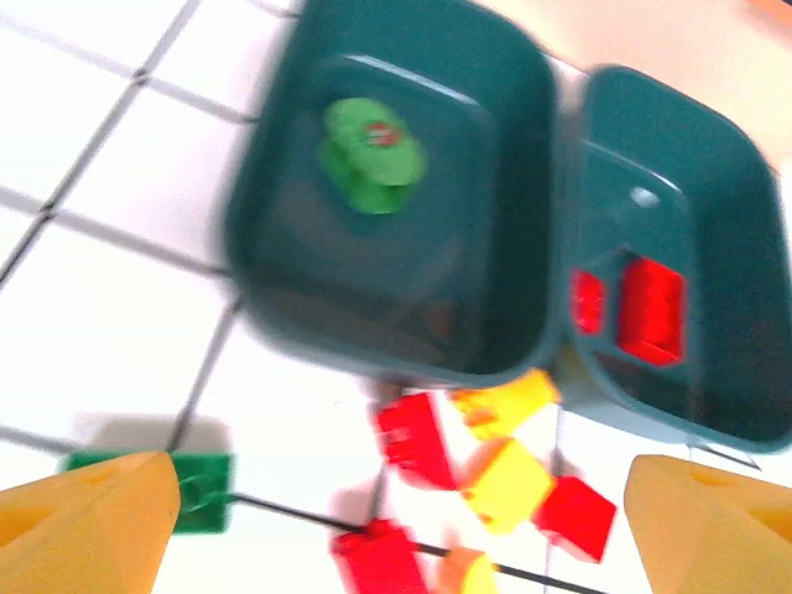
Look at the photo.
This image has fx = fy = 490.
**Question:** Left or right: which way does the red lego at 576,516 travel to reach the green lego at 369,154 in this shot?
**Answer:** Left.

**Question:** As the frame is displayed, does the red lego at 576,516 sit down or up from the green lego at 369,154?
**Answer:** Down.

